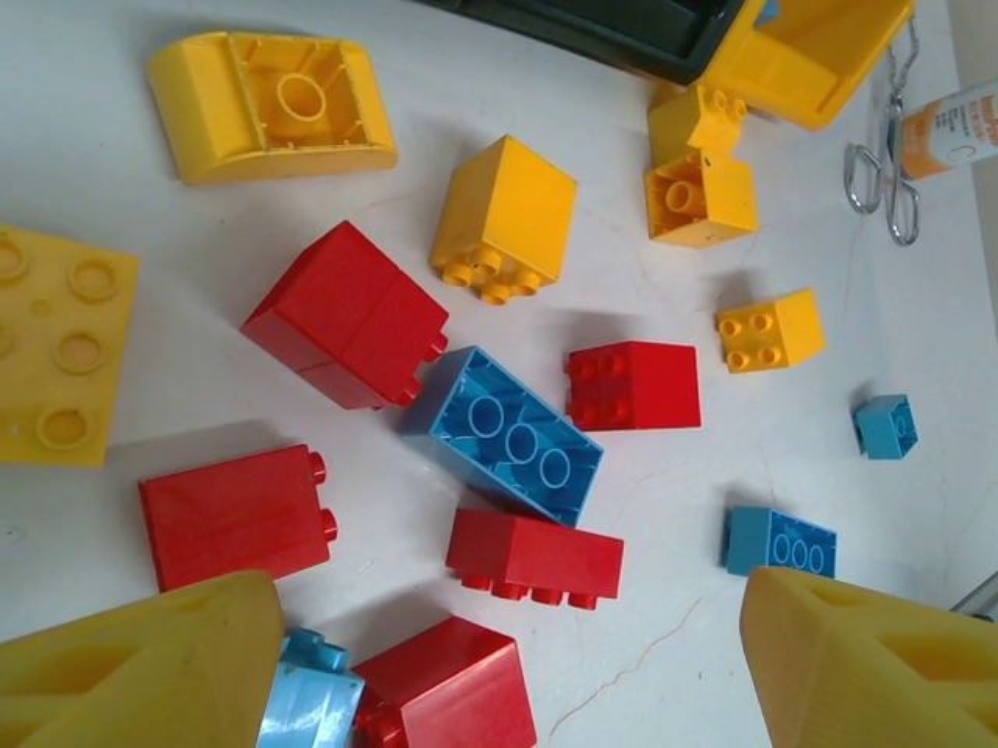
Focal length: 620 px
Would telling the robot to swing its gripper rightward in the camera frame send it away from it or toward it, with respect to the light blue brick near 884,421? toward it
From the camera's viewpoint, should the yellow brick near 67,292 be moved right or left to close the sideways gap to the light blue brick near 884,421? right
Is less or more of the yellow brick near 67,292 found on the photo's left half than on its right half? more
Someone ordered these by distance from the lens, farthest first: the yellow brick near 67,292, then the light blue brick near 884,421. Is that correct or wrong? wrong
